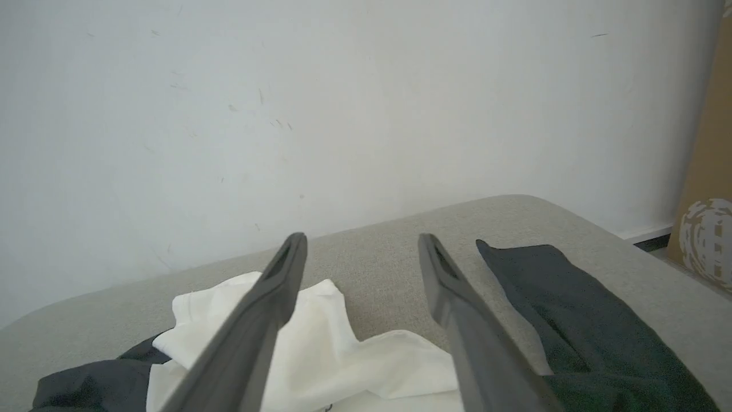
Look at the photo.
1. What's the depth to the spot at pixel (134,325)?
379 mm
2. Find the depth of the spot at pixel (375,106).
561 mm
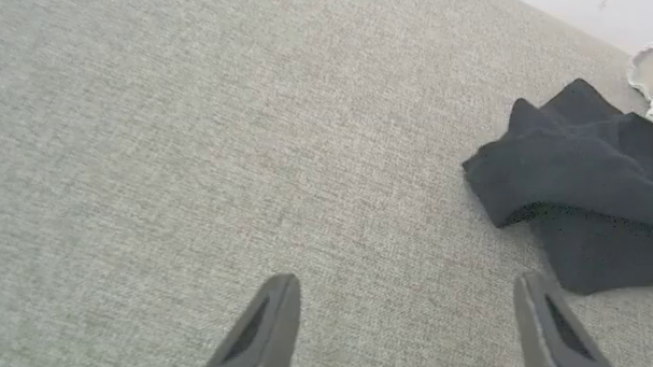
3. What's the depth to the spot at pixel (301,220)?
174 mm
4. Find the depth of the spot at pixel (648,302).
184 mm
